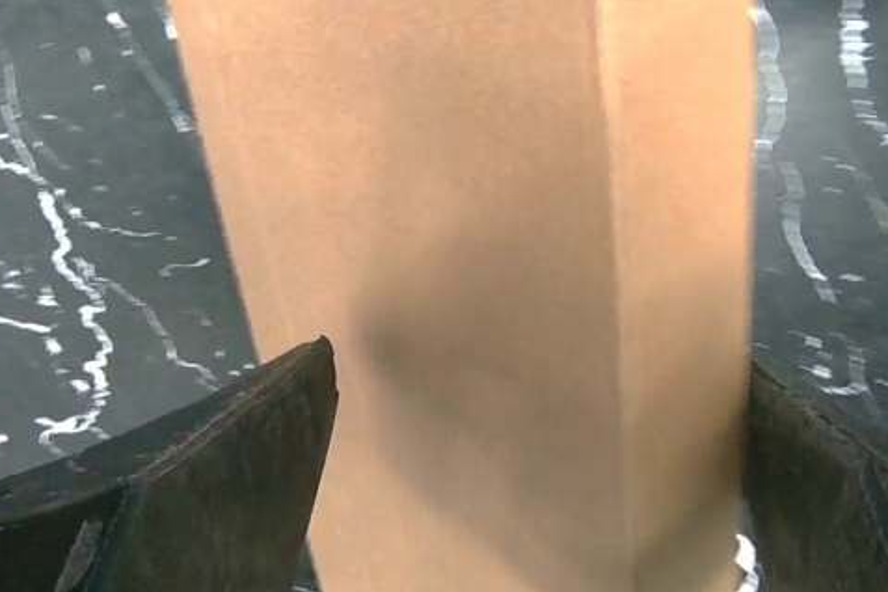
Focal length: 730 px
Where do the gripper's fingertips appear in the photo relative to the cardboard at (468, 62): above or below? below
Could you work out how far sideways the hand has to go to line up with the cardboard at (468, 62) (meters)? 0.008 metres to the left
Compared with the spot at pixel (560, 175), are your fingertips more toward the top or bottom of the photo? bottom
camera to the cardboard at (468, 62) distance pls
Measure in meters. 0.100 metres
